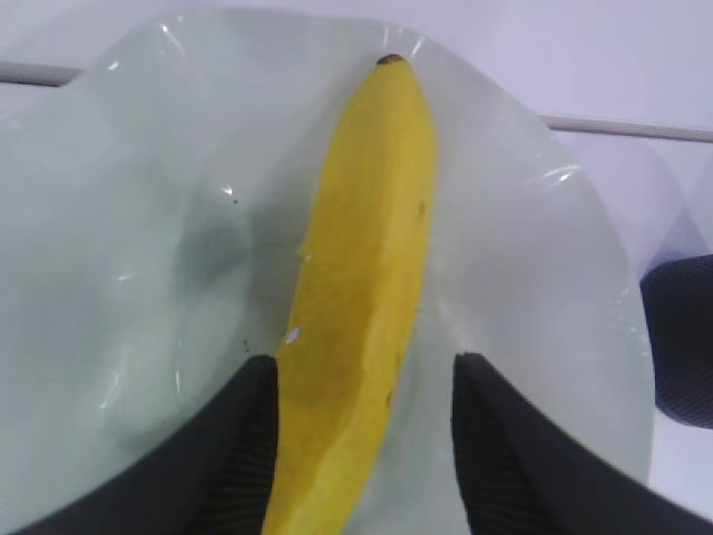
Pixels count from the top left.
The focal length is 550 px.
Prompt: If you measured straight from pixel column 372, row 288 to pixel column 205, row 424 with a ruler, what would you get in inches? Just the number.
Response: 2.9

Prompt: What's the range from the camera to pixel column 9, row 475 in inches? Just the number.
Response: 6.4

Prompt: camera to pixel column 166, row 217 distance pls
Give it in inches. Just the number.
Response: 6.8

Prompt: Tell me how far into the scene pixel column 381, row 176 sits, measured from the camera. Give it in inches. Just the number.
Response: 6.3

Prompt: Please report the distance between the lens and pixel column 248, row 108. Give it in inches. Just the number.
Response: 6.8

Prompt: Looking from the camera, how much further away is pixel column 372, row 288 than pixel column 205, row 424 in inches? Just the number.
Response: 2.6

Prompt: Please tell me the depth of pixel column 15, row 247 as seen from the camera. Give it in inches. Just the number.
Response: 5.4

